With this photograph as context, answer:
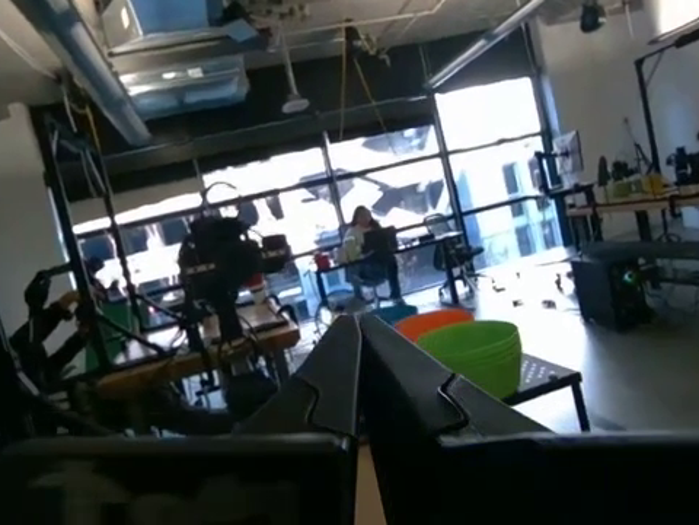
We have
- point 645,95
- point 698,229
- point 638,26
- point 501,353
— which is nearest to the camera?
point 501,353

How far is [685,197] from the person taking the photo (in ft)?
10.023

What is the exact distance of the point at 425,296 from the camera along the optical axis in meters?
5.161

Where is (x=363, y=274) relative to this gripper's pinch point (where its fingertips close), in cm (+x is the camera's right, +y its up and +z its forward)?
(12.9, -10.8, 480.3)

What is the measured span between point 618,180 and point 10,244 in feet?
16.291

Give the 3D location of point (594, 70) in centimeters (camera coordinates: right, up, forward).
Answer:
(234.9, 184.0, 463.3)

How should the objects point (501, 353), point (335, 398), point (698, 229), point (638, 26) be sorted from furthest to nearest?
1. point (638, 26)
2. point (698, 229)
3. point (501, 353)
4. point (335, 398)

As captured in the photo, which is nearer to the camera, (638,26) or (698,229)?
(698,229)

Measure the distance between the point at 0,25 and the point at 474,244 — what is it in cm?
454.5

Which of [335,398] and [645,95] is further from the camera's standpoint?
[645,95]

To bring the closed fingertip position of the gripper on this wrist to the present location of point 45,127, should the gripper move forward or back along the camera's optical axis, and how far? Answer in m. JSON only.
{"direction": "forward", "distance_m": 1.847}

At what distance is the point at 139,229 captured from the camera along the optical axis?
15.335 feet

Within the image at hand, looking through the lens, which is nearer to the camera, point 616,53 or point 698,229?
point 698,229

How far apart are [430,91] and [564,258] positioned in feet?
7.445

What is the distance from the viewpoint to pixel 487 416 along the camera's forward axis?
6.5 centimetres

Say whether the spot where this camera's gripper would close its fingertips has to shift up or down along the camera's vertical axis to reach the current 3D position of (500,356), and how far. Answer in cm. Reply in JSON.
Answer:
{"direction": "down", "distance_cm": 7.9}

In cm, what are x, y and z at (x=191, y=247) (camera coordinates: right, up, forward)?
(-26.4, 2.6, 77.5)

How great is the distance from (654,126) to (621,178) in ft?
2.363

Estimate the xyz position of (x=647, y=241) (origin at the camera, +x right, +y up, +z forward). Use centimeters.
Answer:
(215.4, 15.4, 353.4)

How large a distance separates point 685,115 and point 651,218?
872 mm

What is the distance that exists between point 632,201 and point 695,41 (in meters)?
1.425

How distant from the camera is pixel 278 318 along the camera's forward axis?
1940 mm

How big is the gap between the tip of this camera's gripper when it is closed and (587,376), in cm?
319.9

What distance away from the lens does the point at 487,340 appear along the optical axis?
1.932 ft

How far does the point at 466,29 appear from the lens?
5.122 meters

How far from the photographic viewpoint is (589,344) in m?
3.391

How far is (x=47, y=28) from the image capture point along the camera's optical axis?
218.4 cm
